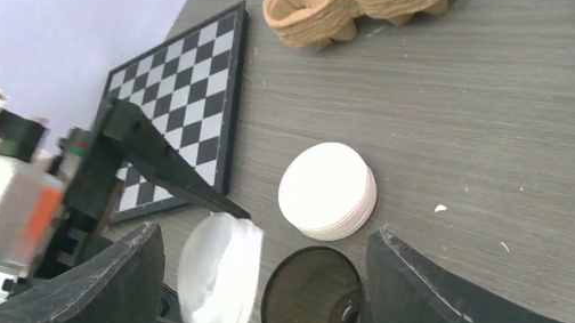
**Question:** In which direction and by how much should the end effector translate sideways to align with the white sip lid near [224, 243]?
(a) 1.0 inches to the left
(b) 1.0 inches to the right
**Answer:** a

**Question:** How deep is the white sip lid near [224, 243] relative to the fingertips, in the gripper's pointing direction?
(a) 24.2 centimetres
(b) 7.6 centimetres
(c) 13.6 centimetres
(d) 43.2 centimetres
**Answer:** b

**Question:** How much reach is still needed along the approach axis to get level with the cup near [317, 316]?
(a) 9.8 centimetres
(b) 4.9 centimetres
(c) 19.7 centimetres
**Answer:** a

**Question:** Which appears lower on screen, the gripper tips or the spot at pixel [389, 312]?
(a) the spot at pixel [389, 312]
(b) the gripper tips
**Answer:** a

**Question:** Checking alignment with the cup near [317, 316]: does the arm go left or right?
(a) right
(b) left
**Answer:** a

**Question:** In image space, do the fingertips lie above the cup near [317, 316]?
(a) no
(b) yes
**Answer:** b

